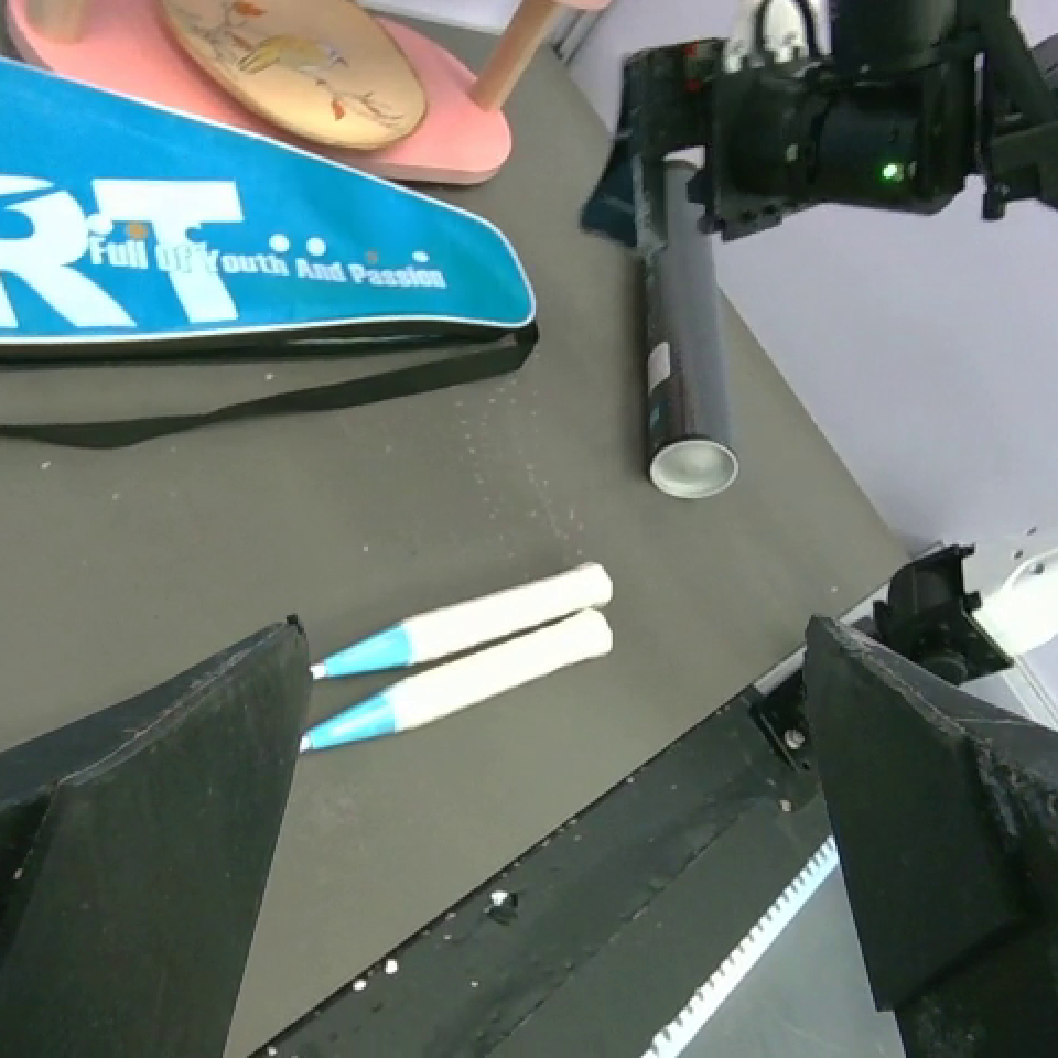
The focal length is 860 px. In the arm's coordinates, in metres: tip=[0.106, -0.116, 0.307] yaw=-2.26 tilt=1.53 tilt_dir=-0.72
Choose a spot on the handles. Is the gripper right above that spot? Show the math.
Handles: pixel (503, 609)
Going straight down, the gripper lands at: (167, 944)
Error right in the image ≈ 0.135 m
Error up in the image ≈ 0.194 m
Image right, in the arm's axes = (cos(yaw), sin(yaw)) = (cos(-2.26), sin(-2.26)) = (-0.636, -0.772)
Image up, in the arm's axes = (-sin(yaw), cos(yaw)) = (0.772, -0.636)
Move = error right · image right + error up · image up = 0.135 · (-0.636, -0.772) + 0.194 · (0.772, -0.636) = (0.064, -0.228) m
Target = tip + move = (0.106, -0.116) + (0.064, -0.228) = (0.170, -0.344) m
Length of the move = √(0.064² + (-0.228)²) = 0.237 m
Lined up (within 0.02 m)? 0.237 ≥ 0.02, so no
